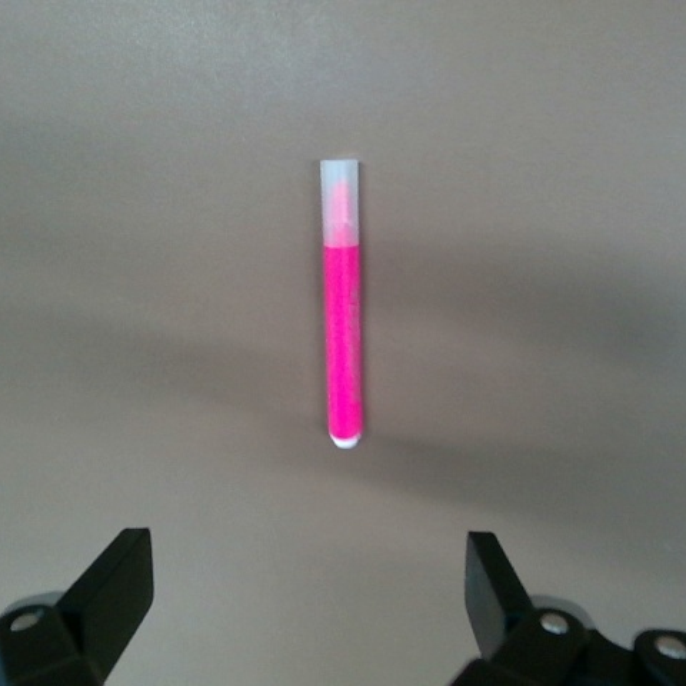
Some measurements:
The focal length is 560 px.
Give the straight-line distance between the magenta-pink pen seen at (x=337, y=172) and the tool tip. 5.7 inches
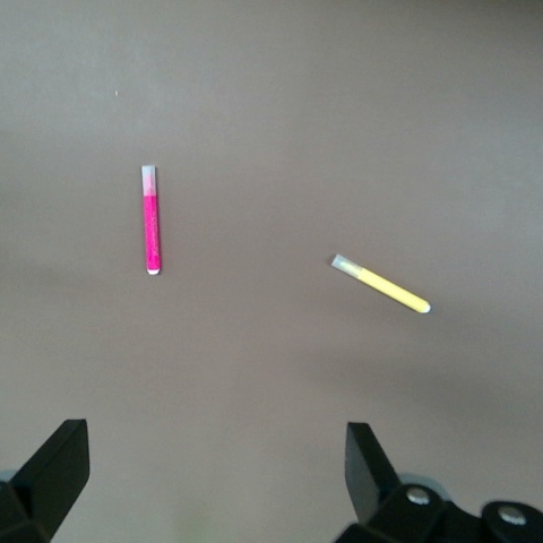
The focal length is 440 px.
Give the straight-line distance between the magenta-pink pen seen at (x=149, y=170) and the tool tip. 16.4 inches
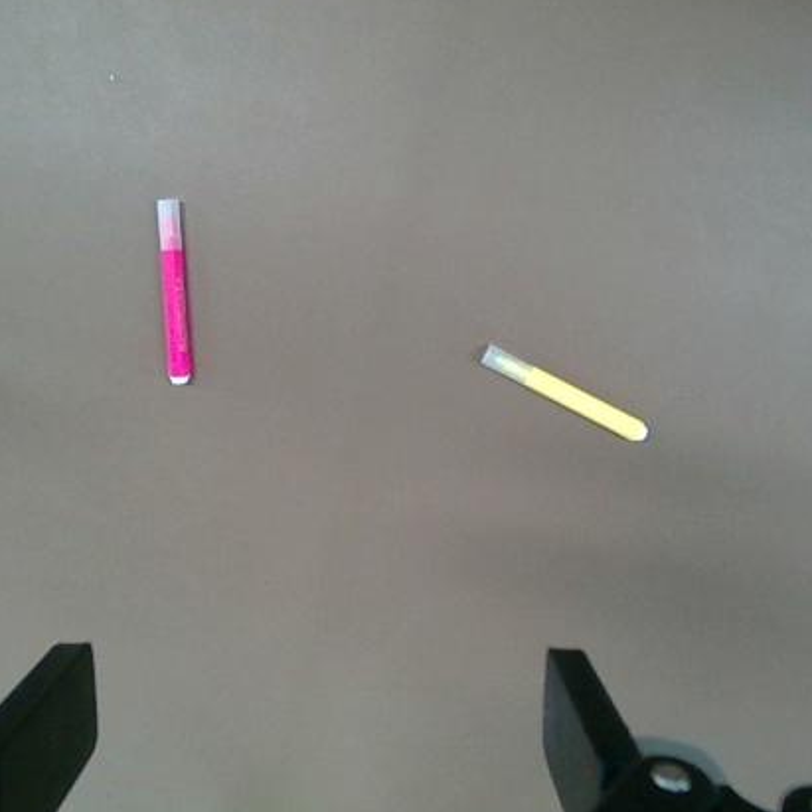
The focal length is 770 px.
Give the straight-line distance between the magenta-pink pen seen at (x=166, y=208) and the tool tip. 17.3 inches
